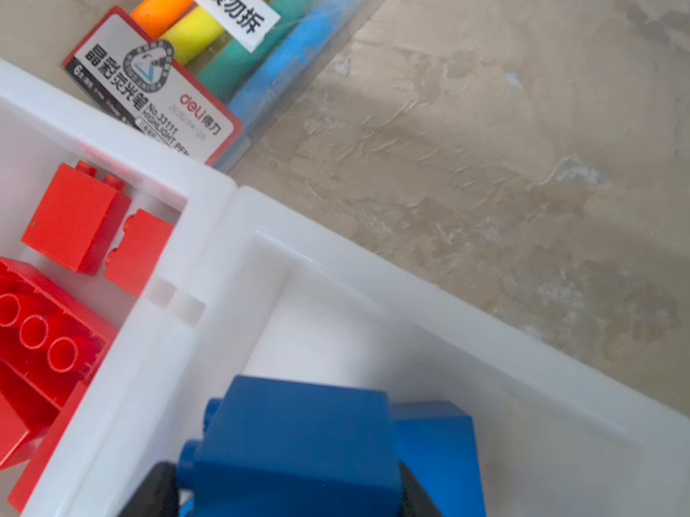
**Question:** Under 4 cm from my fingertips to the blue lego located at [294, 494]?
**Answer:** Yes.

